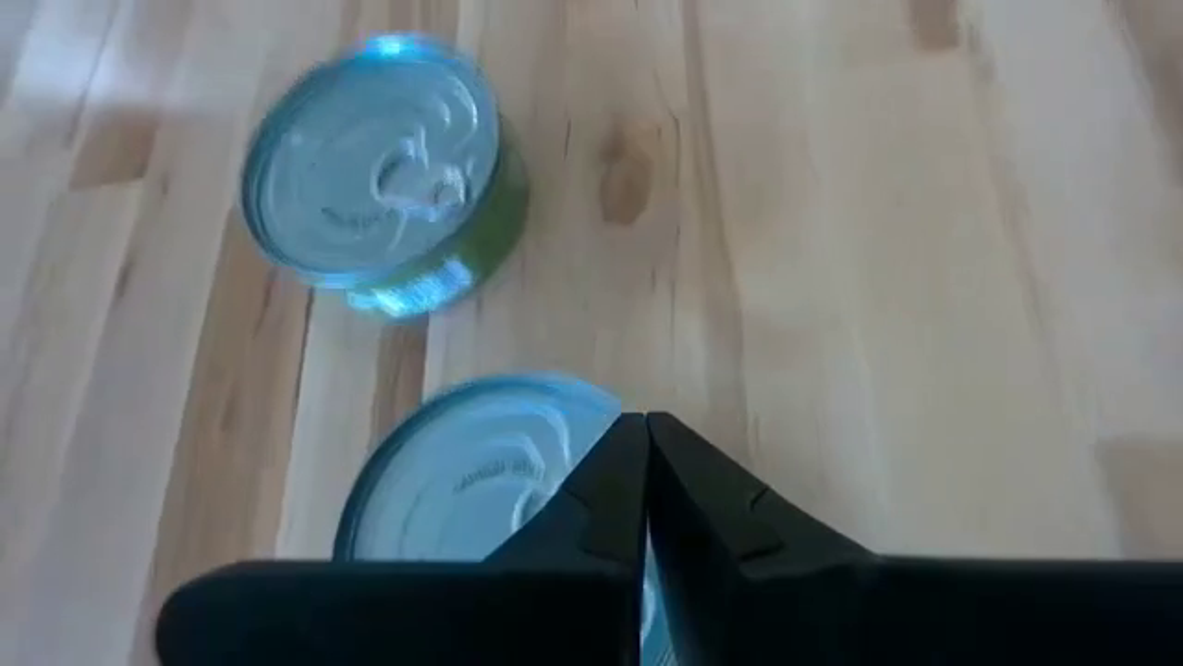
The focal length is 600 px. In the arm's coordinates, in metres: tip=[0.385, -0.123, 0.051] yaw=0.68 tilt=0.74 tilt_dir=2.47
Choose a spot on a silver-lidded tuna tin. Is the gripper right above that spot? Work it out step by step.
Silver-lidded tuna tin: pixel (389, 191)
Going straight down, the gripper lands at: (675, 485)
Offset right in the picture: about -0.079 m
Offset up in the picture: about 0.084 m
Picture right, in the arm's axes = (cos(yaw), sin(yaw)) = (cos(0.68), sin(0.68)) = (0.778, 0.629)
Picture up, in the arm's axes = (-sin(yaw), cos(yaw)) = (-0.629, 0.778)
Move = offset right * picture right + offset up * picture up = -0.079 * (0.778, 0.629) + 0.084 * (-0.629, 0.778) = (-0.114, 0.016) m
Target = tip + move = (0.385, -0.123) + (-0.114, 0.016) = (0.271, -0.107) m
Length of the move = sqrt((-0.114)^2 + 0.016^2) = 0.115 m
Lined up (within 0.02 m)? 0.115 >= 0.02, so no
